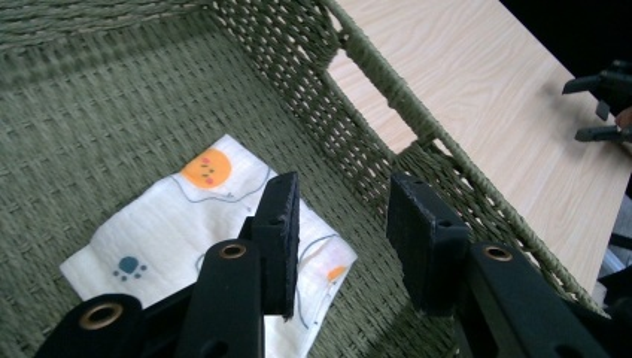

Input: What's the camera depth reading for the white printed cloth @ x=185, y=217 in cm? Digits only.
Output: 20.9
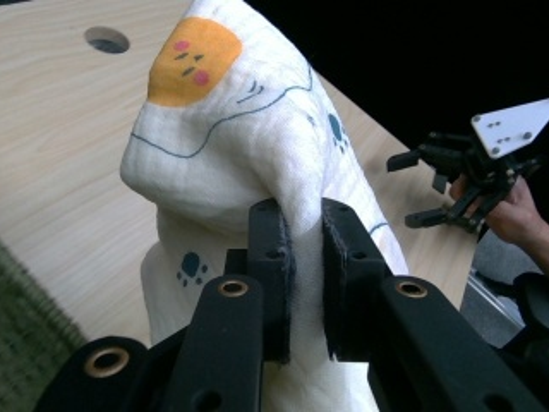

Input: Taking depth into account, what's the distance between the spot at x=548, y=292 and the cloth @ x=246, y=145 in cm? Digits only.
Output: 55.5
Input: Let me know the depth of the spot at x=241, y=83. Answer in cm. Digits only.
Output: 11.1
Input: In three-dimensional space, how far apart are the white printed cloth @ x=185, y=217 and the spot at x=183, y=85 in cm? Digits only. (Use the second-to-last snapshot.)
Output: 12.2
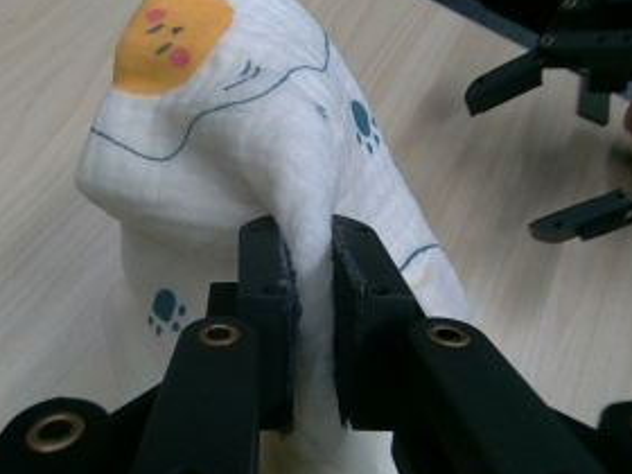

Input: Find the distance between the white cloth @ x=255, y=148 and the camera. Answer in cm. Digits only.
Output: 9.7
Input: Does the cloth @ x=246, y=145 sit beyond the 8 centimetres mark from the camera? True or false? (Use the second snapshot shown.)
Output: True.
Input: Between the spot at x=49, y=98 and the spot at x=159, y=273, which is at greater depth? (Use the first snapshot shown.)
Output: spot at x=49, y=98
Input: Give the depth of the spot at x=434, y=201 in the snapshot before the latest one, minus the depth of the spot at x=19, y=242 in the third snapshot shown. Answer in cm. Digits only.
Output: 32.1
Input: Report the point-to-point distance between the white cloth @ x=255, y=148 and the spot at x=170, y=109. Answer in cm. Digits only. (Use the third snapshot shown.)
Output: 2.9
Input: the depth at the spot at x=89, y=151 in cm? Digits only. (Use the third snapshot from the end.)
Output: 22.3
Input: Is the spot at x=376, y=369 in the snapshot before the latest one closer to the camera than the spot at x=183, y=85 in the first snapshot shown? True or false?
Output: True.
